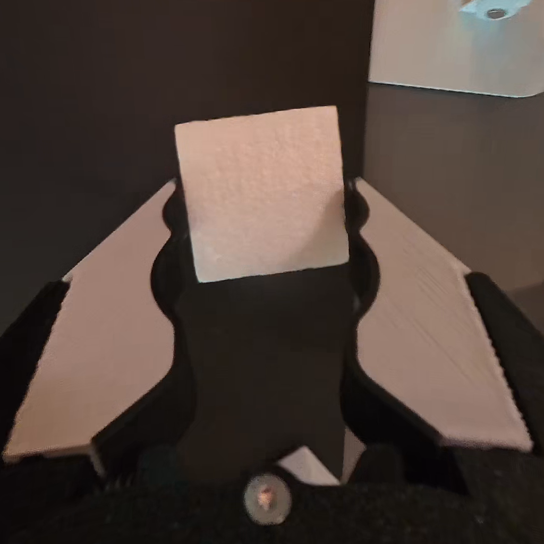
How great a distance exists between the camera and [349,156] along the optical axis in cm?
24.7

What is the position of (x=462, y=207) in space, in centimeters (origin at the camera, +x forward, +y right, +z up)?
(26.1, 11.8, 4.2)

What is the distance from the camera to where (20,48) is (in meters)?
0.22

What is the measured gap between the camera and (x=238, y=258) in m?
0.13

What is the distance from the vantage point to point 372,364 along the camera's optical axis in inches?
2.98

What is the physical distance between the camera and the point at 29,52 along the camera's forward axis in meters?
0.22

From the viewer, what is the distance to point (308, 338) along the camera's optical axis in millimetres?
263

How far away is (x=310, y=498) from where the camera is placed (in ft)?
0.18

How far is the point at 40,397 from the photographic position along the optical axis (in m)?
0.07

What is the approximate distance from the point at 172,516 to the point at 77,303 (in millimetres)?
48

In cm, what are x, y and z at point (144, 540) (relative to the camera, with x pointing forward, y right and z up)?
(5.2, -1.4, -2.9)

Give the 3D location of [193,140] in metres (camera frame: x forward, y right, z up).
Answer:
(0.121, -0.023, 0.040)

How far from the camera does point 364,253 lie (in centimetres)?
10.5
